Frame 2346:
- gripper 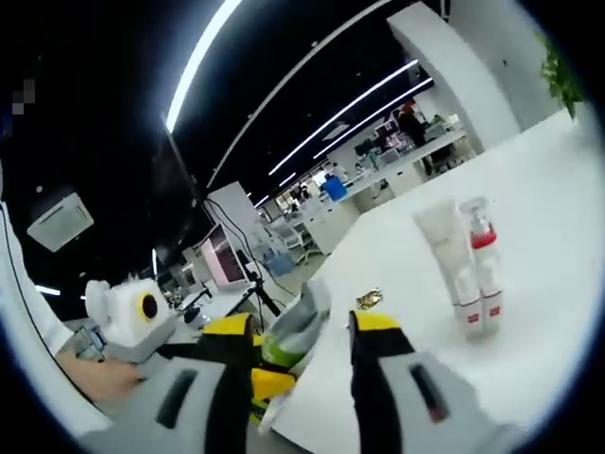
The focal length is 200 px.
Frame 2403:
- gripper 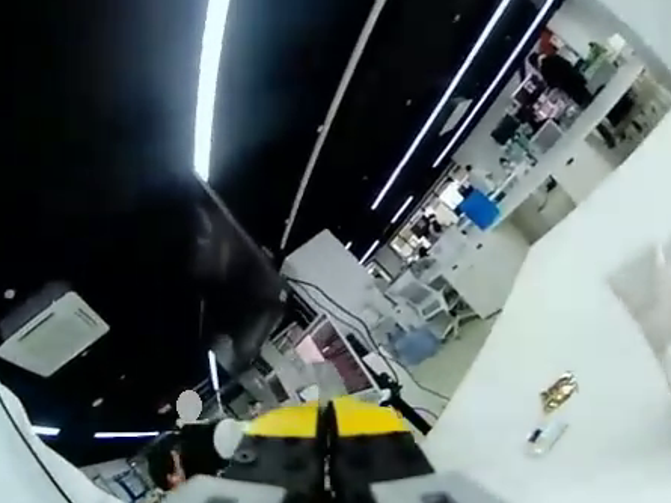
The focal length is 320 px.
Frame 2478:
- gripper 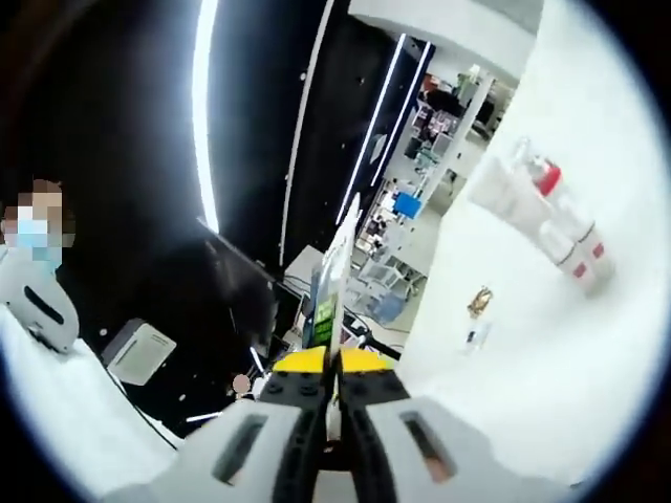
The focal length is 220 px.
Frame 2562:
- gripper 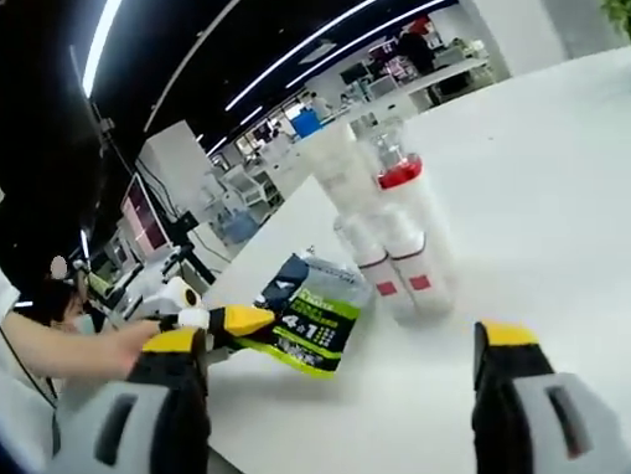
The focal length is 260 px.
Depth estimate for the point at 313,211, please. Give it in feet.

The camera is 2.2 ft from the point at 313,211.

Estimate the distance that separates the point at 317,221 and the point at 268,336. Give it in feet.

approx 1.3 ft

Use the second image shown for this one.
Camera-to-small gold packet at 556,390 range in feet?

Approximately 1.2 ft.

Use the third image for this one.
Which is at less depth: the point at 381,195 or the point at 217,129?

The point at 217,129.

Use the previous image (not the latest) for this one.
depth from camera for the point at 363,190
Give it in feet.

Roughly 19.1 ft from the viewpoint.

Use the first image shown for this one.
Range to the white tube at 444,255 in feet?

Somewhere near 0.6 ft.

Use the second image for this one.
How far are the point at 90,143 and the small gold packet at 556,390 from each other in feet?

Around 7.6 ft.

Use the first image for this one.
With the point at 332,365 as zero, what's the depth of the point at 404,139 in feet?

11.3 ft more distance.

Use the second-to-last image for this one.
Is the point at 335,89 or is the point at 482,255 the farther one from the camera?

The more distant is the point at 335,89.

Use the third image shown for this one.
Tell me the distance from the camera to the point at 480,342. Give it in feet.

Roughly 1.0 ft.

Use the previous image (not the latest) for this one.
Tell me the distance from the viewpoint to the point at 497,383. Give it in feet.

Roughly 0.6 ft.

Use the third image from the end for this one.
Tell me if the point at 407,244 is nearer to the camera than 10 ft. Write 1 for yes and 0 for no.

0

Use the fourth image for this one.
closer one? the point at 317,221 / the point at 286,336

The point at 286,336, it seems.

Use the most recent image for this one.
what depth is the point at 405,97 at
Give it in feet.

The point at 405,97 sits about 6.5 ft away.

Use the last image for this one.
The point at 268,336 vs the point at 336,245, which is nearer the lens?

That would be the point at 268,336.

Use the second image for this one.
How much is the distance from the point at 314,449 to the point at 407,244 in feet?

Just about 17.2 ft.

